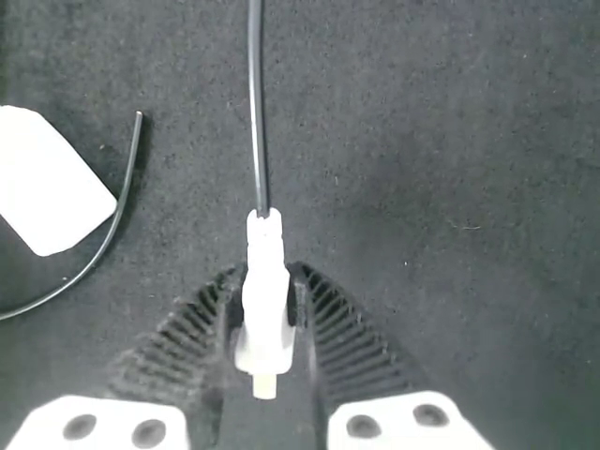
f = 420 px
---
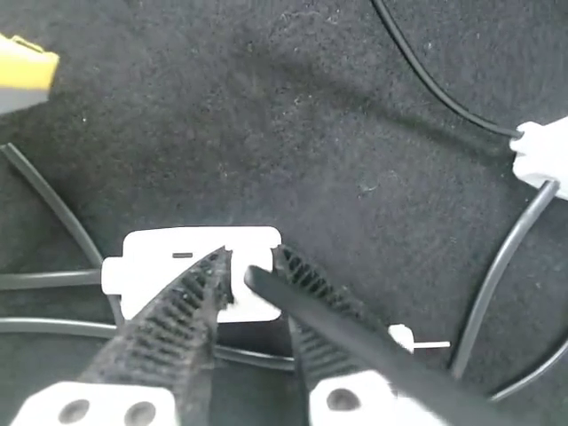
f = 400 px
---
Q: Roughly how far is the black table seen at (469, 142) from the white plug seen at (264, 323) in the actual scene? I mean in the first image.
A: Approx. 10.8 centimeters
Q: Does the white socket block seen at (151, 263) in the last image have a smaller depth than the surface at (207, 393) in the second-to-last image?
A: Nope
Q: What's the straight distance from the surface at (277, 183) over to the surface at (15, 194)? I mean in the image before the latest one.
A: Approx. 9.5 centimeters
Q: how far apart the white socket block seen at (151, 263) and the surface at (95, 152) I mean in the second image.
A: Approx. 4.6 centimeters
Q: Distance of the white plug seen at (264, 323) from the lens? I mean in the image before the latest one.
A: Approx. 11.7 centimeters
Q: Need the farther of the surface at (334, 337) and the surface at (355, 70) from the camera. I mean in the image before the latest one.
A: The surface at (355, 70)
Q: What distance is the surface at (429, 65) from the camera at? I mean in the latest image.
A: Approx. 15.7 centimeters
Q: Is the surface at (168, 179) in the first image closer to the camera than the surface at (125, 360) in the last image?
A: Nope
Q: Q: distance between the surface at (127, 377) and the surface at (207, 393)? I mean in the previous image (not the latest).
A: Approx. 1.6 centimeters
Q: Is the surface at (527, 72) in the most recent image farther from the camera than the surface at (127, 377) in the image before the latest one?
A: Yep
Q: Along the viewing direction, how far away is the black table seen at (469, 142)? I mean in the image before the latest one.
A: Approx. 16.6 centimeters
